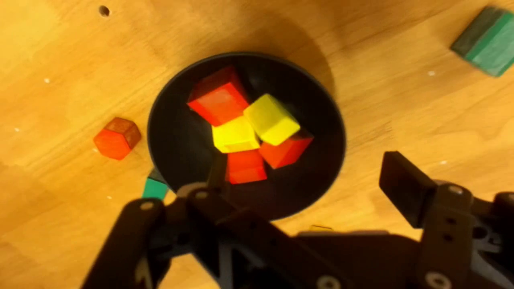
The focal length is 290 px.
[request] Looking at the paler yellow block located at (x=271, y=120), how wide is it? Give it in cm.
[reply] 4.4 cm, roughly.
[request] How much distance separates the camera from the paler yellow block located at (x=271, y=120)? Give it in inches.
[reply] Somewhere near 10.0 in.
